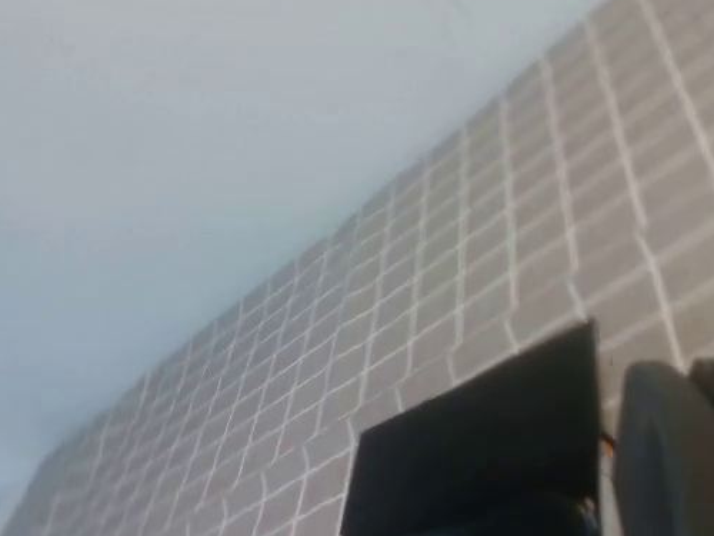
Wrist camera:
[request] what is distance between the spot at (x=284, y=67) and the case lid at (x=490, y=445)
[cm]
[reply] 47.1 centimeters
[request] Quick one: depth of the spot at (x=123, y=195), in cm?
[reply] 88.2 centimeters
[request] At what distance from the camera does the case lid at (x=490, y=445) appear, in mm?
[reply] 415 millimeters
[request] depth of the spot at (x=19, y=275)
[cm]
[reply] 95.9 centimeters
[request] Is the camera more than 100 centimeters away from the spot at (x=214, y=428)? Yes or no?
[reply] no
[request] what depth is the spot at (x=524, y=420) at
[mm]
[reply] 408 millimeters
